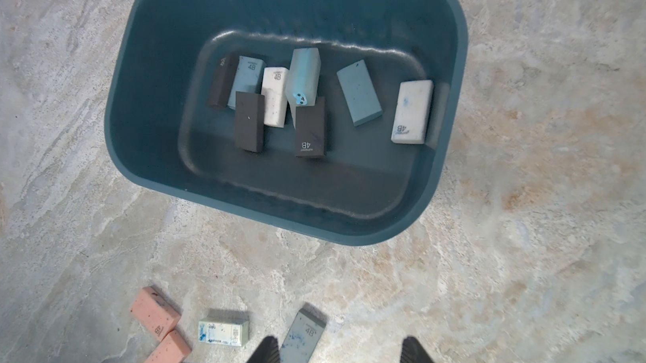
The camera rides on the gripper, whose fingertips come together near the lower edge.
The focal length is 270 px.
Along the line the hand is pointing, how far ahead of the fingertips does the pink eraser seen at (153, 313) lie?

11.1 cm.

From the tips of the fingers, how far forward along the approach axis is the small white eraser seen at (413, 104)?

15.3 cm.

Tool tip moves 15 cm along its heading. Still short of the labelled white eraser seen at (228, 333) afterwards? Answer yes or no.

No.

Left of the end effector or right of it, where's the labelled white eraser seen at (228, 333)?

Left.

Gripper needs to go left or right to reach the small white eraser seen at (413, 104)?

Right.

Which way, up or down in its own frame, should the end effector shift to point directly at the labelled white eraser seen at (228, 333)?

Down.

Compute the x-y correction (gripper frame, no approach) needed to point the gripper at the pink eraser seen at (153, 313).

17.3 cm to the left, 10.7 cm down.

